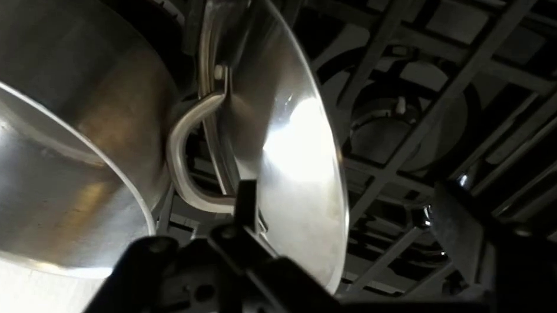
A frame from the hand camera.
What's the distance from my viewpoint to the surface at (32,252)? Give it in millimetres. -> 303
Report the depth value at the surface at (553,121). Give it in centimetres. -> 29.0
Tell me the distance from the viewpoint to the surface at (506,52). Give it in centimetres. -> 24.3
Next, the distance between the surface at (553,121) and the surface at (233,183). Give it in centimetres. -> 21.4
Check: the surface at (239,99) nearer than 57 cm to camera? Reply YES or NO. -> YES
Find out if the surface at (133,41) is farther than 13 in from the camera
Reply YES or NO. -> NO
